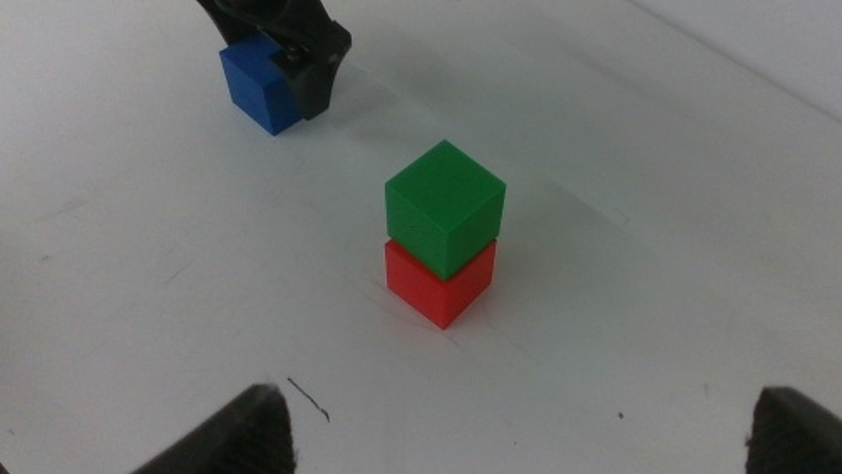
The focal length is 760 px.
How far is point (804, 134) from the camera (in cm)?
61.4
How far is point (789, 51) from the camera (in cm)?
64.3
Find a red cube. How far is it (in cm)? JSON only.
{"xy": [441, 298], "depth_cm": 46.8}
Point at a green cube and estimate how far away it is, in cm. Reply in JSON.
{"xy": [444, 193], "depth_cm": 42.6}
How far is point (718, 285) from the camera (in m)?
0.529
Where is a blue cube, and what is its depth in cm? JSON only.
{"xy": [261, 97], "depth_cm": 54.8}
